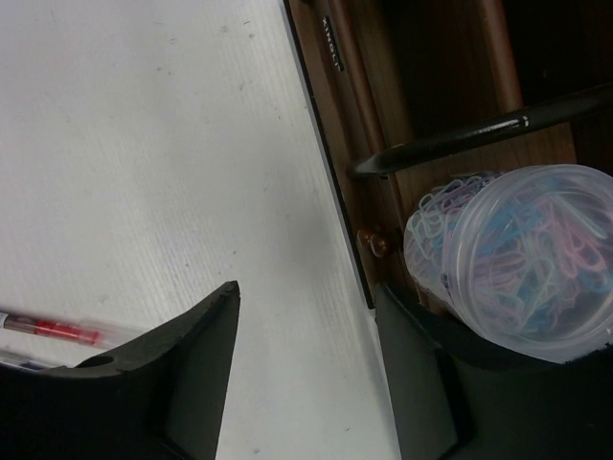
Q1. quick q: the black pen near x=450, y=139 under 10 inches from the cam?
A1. yes

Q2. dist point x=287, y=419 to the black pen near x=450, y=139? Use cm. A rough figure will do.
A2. A straight line from point x=287, y=419 to the black pen near x=450, y=139 would be 21 centimeters long.

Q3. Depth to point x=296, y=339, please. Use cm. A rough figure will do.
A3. Point x=296, y=339 is at a depth of 25 centimeters.

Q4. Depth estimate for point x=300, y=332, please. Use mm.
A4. Point x=300, y=332 has a depth from the camera of 248 millimeters.

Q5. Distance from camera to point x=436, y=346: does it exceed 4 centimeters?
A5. yes

